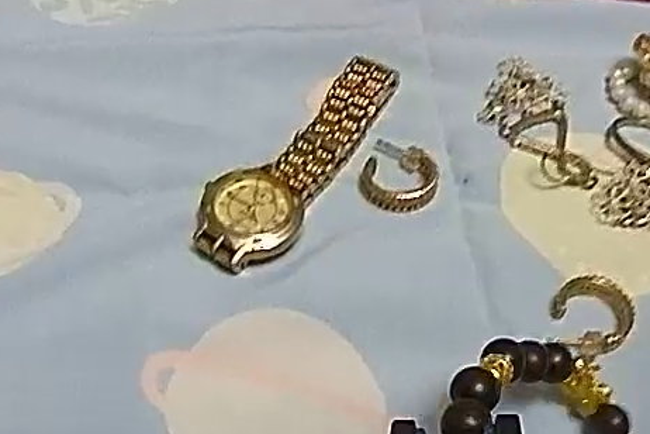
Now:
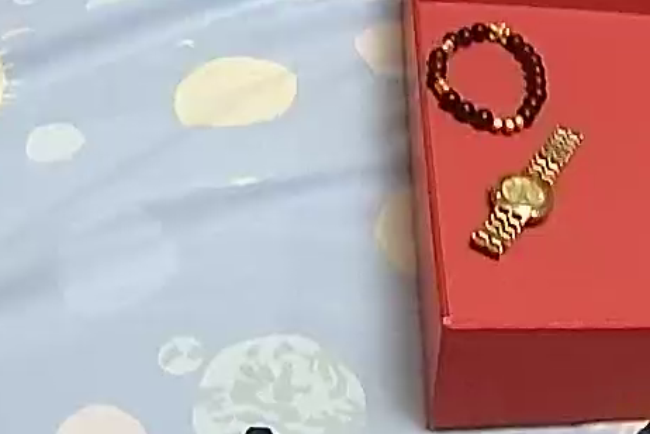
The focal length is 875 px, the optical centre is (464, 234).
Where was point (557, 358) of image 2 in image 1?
out of view
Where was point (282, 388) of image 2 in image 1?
out of view
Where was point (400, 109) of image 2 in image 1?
out of view
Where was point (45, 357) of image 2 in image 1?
out of view
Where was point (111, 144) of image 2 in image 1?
out of view
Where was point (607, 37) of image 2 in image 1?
out of view
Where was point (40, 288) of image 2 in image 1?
out of view
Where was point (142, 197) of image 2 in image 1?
out of view
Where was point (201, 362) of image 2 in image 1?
out of view
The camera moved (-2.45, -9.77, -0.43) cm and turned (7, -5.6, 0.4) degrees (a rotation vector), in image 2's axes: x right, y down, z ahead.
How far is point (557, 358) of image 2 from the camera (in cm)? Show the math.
Same point in image 1: out of view, so can't triangulate
Depth ≈ 22.8 cm
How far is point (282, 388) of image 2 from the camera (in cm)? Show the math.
Same point in image 1: out of view, so can't triangulate
Depth ≈ 25.7 cm
